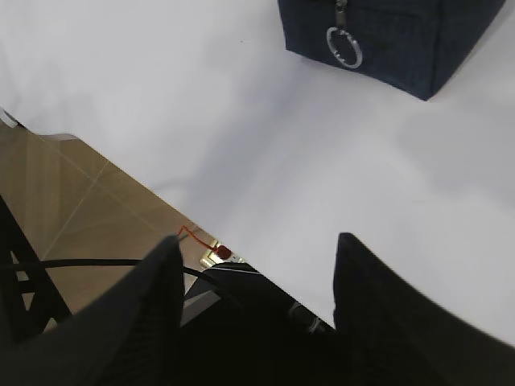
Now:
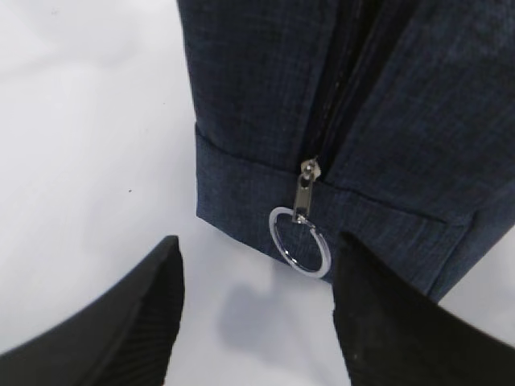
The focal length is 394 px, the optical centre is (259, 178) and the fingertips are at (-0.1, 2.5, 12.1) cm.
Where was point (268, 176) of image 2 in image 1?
[320, 9]
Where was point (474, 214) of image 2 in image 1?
[437, 10]
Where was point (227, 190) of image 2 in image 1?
[299, 22]
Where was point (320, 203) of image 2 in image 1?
[351, 19]
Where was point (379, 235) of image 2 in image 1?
[388, 32]
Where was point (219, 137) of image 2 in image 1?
out of view
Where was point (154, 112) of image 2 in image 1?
out of view
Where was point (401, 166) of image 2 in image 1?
out of view
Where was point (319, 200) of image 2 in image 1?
[349, 18]
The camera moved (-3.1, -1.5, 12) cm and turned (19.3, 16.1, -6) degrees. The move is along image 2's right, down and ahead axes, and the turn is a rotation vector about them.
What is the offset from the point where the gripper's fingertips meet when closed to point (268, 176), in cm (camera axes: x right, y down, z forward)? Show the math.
In image 1: (320, 9)
Lens distortion: small
Without the rotation = (320, 9) rotated by (-19.3, -16.1, 6) degrees = (217, 153)
Shift in x = 217 − 268 = -51 px
Pixels from centre = 217 − 259 = -42 px
Depth = (focal length × move right − pixels from centre × move ahead) ÷ shift = (394 × (-3.1) − (-42) × 12) ÷ (-51) = (-1221.4 − (-504)) ÷ (-51) = -717.4 ÷ (-51) = 14.1 cm
Right of the camera = (x − centre x) × depth ÷ focal length = (268 − 259) × 14.1 ÷ 394 = 0.3 cm
Down from the camera = (y − centre y) × depth ÷ focal length = (176 − 178) × 14.1 ÷ 394 = -0.1 cm
From the fingertips = (right, down, depth) − fingertips = (0.3, -0.1, 14.1) − (-0.1, 2.5, 12.1) = (0.4, -2.6, 2.0) cm
Between the fingers? no
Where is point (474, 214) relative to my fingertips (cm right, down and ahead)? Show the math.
In image 1: (437, 10)
Lens distortion: small
Without the rotation = (437, 10) rotated by (-19.3, -16.1, 6) degrees = (315, 170)
Shift in x = 315 − 474 = -159 px
Pixels from centre = 315 − 259 = 56 px
Depth = (focal length × move right − pixels from centre × move ahead) ÷ shift = (394 × (-3.1) − 56 × 12) ÷ (-159) = (-1221.4 − 672) ÷ (-159) = -1893.4 ÷ (-159) = 11.9 cm
Right of the camera = (x − centre x) × depth ÷ focal length = (474 − 259) × 11.9 ÷ 394 = 6.5 cm
Down from the camera = (y − centre y) × depth ÷ focal length = (214 − 178) × 11.9 ÷ 394 = 1.1 cm
From the fingertips = (right, down, depth) − fingertips = (6.5, 1.1, 11.9) − (-0.1, 2.5, 12.1) = (6.6, -1.4, -0.2) cm
Between the fingers? no
